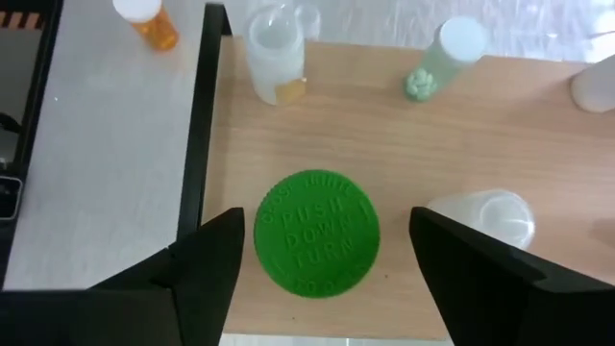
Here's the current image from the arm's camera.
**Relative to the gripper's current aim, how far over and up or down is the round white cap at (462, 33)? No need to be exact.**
7cm to the right / 7cm up

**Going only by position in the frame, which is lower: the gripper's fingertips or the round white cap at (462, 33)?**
the gripper's fingertips

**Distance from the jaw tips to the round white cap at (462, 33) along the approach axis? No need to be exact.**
8cm

